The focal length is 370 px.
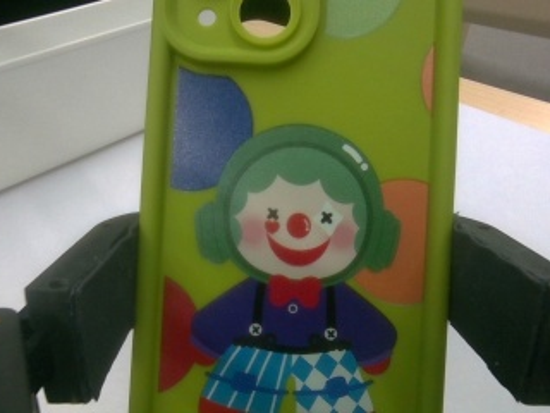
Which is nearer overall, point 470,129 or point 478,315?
point 478,315

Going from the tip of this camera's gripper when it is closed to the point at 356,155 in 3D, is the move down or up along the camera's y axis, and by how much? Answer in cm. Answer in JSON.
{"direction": "up", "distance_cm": 1.8}

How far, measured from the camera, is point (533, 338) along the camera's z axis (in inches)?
2.54

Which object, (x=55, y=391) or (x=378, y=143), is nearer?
(x=55, y=391)

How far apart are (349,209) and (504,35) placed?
2623 mm

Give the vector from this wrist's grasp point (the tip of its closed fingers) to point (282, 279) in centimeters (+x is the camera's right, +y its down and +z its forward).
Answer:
(-0.1, 1.0, -3.0)

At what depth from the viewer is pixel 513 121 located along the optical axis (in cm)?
33.9

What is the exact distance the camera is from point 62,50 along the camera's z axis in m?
0.264

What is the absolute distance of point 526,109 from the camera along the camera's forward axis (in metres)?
0.386

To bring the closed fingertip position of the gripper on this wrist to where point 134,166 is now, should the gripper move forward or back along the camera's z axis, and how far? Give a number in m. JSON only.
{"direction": "forward", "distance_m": 0.198}

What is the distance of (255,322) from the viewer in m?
0.083

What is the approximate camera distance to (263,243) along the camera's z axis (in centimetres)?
8.2

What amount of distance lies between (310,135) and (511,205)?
23.8 cm

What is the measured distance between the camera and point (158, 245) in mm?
83

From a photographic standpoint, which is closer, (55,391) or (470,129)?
(55,391)

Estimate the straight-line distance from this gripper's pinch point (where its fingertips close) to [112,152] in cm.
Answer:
26.7

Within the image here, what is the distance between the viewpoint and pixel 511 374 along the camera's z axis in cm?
6.9

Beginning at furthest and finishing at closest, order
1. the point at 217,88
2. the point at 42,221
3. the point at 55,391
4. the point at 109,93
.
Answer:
1. the point at 109,93
2. the point at 42,221
3. the point at 217,88
4. the point at 55,391

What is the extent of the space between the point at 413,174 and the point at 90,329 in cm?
7.1

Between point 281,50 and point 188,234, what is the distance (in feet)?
0.147

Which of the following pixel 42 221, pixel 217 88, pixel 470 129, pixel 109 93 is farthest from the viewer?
pixel 470 129

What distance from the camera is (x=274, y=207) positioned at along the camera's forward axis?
0.269ft

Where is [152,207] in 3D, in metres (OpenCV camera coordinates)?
(-0.027, 0.000, 0.082)

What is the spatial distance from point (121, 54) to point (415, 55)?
0.276m

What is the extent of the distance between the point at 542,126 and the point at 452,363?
0.285m

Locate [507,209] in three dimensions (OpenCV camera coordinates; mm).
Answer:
(158, 2, 261)

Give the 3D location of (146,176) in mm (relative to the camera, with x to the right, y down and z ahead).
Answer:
(-29, -7, 82)
